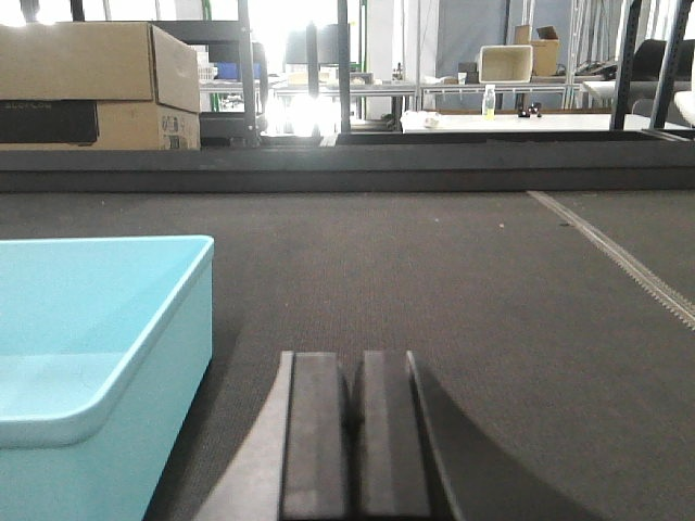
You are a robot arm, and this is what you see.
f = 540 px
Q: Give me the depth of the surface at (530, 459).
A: The camera is 33.8 cm from the surface at (530, 459).
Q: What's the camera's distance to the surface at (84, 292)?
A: Close to 45.1 cm.
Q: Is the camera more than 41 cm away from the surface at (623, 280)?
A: Yes
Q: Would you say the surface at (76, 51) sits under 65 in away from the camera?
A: Yes
